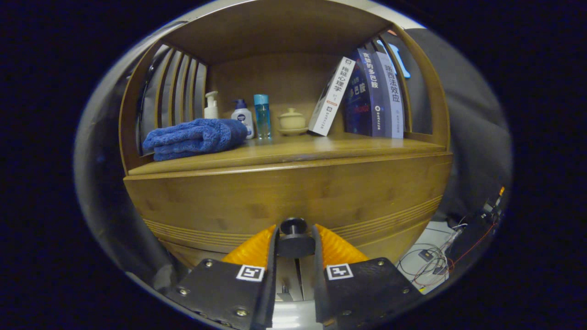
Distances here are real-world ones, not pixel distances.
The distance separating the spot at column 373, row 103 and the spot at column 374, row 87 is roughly four centimetres.
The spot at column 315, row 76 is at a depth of forty-one centimetres.
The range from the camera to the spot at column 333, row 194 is fourteen centimetres.
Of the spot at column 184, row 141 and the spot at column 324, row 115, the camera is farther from the spot at column 324, row 115.
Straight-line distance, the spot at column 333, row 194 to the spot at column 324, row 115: twenty-three centimetres.
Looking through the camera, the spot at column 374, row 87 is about twenty-five centimetres away.
